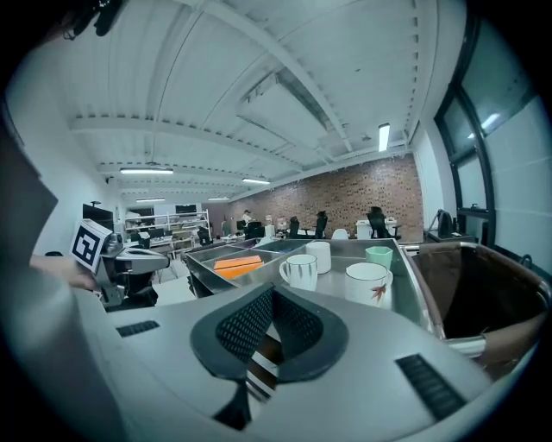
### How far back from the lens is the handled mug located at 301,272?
31 centimetres

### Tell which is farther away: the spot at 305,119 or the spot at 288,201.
The spot at 288,201

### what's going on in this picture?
a gripper's wide-angle camera is looking over a metal sink or tray with some cups in it, in a big office-like room with a brick wall and desks at the back.

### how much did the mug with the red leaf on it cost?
can't tell from the photo

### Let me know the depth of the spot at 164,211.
446 centimetres

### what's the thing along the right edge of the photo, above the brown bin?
it's a big window with a dark frame.

